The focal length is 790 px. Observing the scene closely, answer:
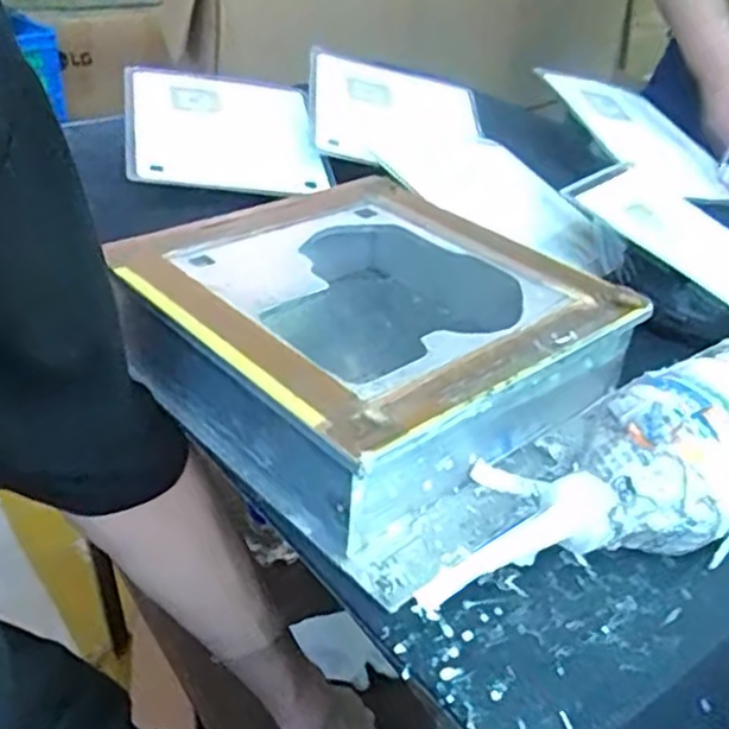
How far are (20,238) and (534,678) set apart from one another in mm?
241

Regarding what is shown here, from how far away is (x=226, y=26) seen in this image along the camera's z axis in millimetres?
931

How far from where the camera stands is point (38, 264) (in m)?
0.288

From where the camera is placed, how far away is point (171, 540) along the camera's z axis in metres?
0.428

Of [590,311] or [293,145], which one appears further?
[293,145]

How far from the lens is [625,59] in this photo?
42.28 inches

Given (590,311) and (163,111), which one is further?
(163,111)

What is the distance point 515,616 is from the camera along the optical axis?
11.85 inches

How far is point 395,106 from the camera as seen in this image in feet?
2.230

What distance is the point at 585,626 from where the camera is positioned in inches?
11.72

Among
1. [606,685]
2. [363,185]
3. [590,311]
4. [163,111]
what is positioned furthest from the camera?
[163,111]

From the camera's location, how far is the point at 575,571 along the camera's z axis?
12.72 inches

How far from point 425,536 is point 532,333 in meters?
0.107

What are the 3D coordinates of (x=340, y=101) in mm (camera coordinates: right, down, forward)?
(-20, -220, 672)

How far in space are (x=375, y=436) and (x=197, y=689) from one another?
523mm

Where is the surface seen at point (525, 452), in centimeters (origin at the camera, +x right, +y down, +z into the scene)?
(7.9, 4.3, 38.1)

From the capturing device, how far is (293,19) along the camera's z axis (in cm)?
91.5

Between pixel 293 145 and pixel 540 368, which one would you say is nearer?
pixel 540 368

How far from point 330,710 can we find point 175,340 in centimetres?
31.4

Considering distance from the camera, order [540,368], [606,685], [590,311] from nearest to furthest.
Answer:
[606,685] → [540,368] → [590,311]

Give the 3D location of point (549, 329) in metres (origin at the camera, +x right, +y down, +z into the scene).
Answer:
(0.087, -0.016, 0.368)

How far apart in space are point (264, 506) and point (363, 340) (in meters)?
0.144

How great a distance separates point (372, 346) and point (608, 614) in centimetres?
21.0
